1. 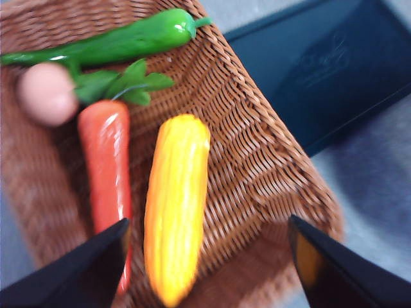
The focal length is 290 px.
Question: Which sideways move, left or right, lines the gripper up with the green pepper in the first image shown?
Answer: left

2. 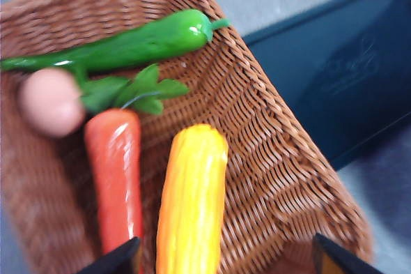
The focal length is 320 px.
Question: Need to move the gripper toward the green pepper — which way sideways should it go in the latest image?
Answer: left

